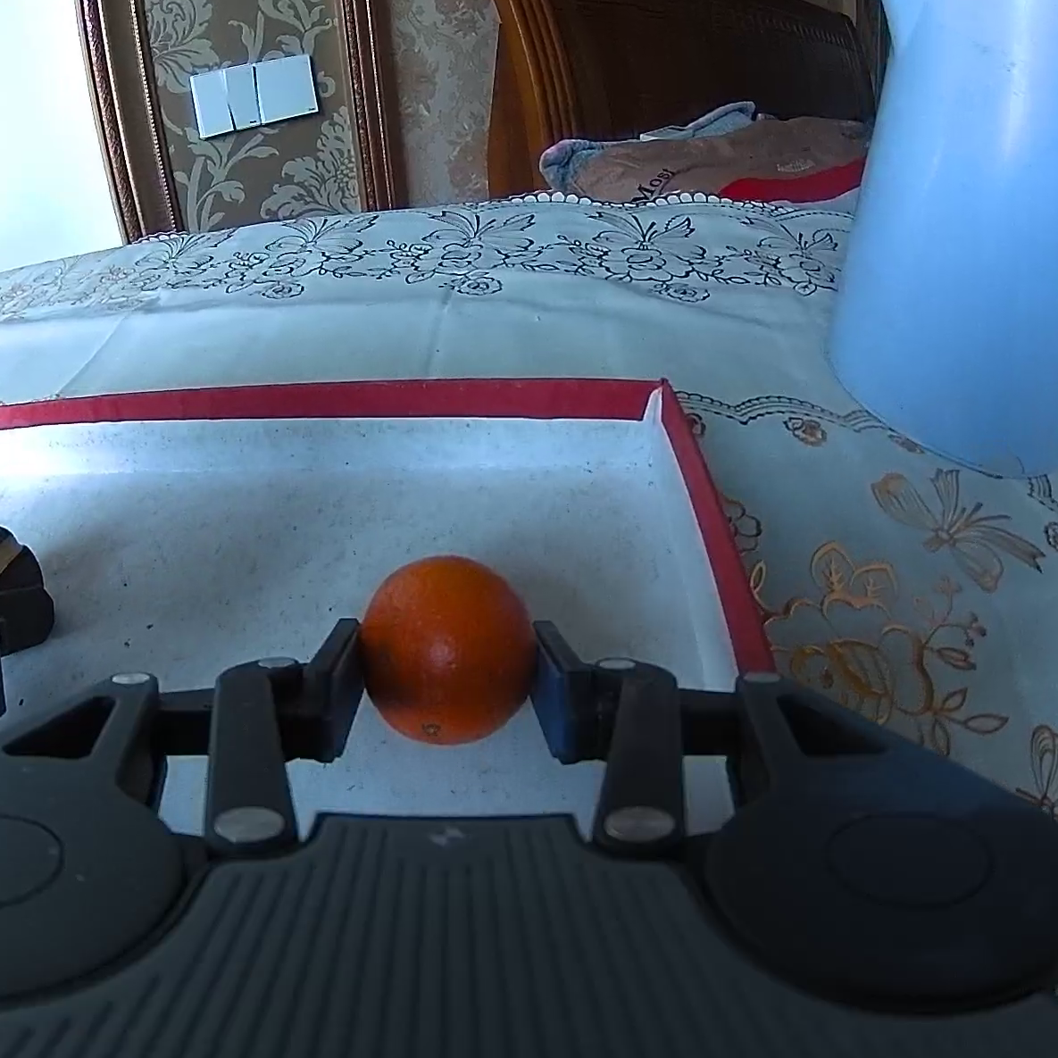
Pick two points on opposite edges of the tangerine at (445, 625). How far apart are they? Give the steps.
Actual size ≈ 3.6 cm
Edge pixels: (437, 557), (459, 743)
Size in the image = √((459 − 437)² + (743 − 557)²) = 187 px
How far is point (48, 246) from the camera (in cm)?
72.6
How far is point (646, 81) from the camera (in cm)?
105.9
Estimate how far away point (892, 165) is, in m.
0.211
